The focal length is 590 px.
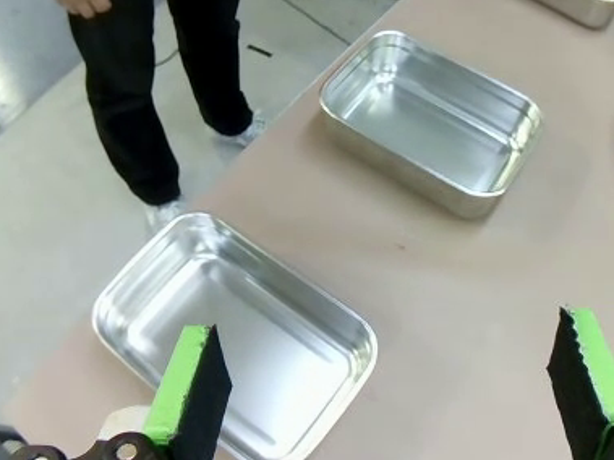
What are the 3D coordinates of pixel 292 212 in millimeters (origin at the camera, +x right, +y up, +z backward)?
(-13, 15, -510)

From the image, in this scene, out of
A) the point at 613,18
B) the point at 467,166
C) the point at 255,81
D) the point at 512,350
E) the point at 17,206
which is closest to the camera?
the point at 512,350

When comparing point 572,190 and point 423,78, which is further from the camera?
point 423,78

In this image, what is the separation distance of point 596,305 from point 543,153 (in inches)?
6.41

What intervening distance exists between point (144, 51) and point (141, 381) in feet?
2.58

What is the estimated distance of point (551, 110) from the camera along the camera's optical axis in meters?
0.57

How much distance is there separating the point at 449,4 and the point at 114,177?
1224 millimetres

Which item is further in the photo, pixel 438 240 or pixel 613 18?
pixel 613 18

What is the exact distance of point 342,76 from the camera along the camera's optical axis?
0.53 meters

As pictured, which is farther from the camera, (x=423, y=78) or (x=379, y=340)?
(x=423, y=78)

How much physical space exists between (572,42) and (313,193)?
1.220 ft

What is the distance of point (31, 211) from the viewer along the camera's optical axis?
1574 millimetres

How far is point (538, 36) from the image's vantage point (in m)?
0.62

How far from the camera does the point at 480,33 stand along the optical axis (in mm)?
621

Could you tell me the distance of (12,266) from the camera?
1.50 metres

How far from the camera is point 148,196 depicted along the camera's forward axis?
1476mm

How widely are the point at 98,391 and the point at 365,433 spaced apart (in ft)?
0.68

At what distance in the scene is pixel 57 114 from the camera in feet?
5.69

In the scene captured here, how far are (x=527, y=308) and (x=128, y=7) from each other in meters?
0.80

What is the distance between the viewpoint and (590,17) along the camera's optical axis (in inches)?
24.06

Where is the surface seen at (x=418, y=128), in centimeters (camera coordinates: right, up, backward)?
(10.8, 9.7, -55.5)

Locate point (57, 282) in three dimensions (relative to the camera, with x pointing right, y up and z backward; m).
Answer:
(-0.667, -0.149, -1.478)

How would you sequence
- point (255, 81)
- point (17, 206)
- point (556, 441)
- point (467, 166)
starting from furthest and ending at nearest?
point (255, 81) → point (17, 206) → point (467, 166) → point (556, 441)
